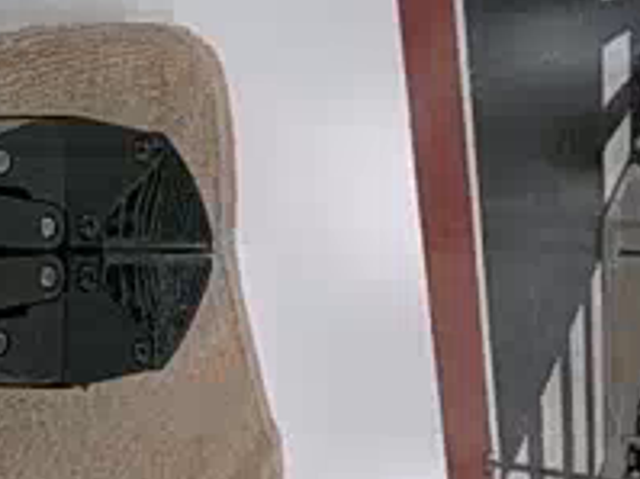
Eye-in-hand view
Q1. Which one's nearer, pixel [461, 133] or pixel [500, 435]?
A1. That's pixel [461, 133].

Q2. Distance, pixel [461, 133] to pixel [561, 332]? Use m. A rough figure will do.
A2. Roughly 2.5 m in a straight line.

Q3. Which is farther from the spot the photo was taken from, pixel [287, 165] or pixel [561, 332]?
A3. Pixel [561, 332] is the farther one.

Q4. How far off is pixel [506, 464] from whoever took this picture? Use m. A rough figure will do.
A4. Depth: 3.4 m.

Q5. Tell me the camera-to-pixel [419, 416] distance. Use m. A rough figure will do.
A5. That's 0.5 m.

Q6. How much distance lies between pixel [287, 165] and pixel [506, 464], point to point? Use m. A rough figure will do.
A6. 3.4 m or so.

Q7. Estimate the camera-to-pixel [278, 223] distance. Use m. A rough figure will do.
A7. It's about 0.4 m away.

